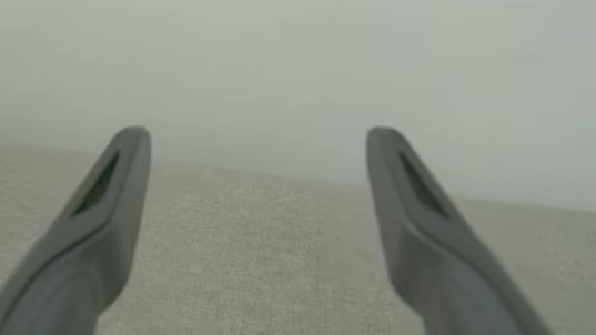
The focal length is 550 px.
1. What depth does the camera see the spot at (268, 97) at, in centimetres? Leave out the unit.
61.2
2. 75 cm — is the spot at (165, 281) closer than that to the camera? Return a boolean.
true
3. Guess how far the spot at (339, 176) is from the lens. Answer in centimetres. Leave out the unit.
65.5
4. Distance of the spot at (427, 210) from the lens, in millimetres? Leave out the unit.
87
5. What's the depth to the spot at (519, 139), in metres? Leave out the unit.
0.605
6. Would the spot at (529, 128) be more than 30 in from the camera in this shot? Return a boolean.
false
